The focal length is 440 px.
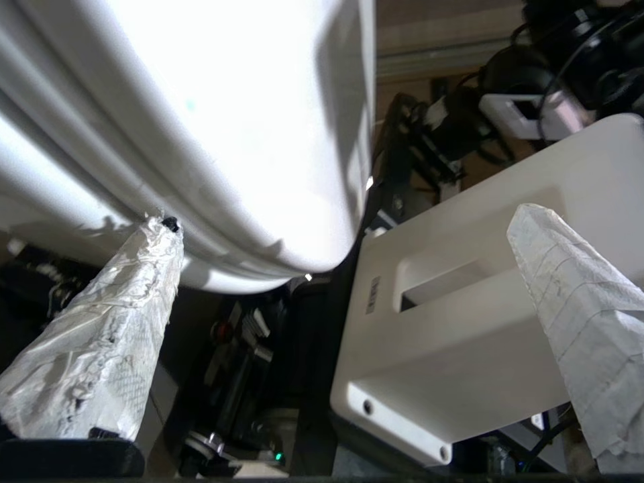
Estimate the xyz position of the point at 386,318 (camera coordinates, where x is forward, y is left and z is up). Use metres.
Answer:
(0.353, -0.052, -0.063)

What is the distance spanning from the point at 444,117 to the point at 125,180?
22.13 inches

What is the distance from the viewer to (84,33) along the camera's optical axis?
7.6 centimetres

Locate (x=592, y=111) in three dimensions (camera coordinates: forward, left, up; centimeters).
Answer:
(53.3, -32.7, 15.7)

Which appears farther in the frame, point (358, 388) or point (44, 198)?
point (358, 388)

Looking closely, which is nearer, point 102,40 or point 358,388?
point 102,40

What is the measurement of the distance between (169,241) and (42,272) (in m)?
0.352

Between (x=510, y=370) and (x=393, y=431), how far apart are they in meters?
0.104

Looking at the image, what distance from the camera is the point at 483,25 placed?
1042 mm

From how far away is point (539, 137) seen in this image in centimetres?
55.4

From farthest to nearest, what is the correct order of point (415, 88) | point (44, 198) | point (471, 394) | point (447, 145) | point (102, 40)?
point (415, 88)
point (447, 145)
point (471, 394)
point (44, 198)
point (102, 40)

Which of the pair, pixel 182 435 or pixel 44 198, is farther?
pixel 182 435

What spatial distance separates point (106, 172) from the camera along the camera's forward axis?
0.100 metres

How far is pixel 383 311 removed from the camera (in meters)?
0.364

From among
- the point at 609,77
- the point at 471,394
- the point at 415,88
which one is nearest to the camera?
the point at 471,394

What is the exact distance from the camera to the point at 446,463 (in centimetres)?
36.6

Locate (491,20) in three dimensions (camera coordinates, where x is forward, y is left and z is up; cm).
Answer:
(103.9, -40.1, 52.4)

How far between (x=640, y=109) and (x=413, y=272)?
36.8 cm

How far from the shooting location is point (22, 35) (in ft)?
0.243

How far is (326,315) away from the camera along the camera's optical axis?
45.4 centimetres

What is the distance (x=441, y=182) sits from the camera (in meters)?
0.619

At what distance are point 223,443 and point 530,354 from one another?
42.5 centimetres

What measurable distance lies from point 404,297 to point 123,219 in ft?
0.955
